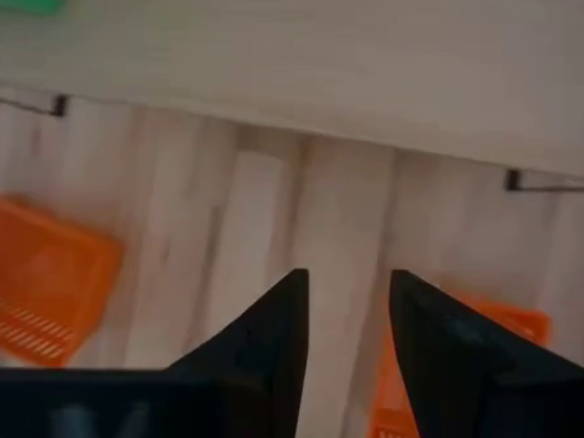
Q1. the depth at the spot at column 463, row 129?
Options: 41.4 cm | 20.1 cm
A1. 20.1 cm

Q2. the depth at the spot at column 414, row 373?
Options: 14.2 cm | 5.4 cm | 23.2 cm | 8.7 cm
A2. 8.7 cm

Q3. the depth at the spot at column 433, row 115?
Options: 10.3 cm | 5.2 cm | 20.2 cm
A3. 20.2 cm

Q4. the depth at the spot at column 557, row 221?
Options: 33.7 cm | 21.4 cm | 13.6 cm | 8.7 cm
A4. 33.7 cm

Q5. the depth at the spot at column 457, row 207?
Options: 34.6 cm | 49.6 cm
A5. 34.6 cm

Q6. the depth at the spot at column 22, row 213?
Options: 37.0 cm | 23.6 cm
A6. 37.0 cm

